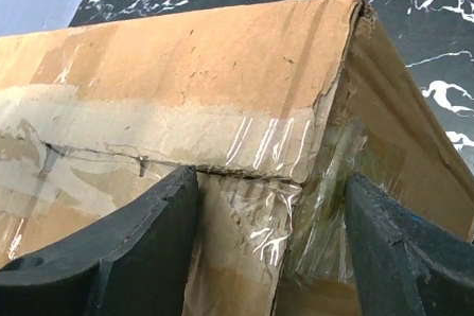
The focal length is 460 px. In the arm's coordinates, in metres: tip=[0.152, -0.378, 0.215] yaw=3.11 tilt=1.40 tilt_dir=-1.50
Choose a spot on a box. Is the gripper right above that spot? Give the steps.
Box: pixel (261, 93)
Spot straight below the gripper: (269, 181)
Offset right in the image ≈ 0.007 m
Offset up in the image ≈ 0.022 m
Image right, in the arm's axes = (cos(yaw), sin(yaw)) = (cos(3.11), sin(3.11)) = (-1.000, 0.032)
Image up, in the arm's axes = (-sin(yaw), cos(yaw)) = (-0.032, -1.000)
Move = offset right × image right + offset up × image up = 0.007 × (-1.000, 0.032) + 0.022 × (-0.032, -1.000) = (-0.008, -0.022) m
Goal = tip + move = (0.152, -0.378) + (-0.008, -0.022) = (0.144, -0.400) m
Length of the move = √((-0.008)² + (-0.022)²) = 0.023 m
Lined up (within 0.02 m)? 0.023 ≥ 0.02, so no
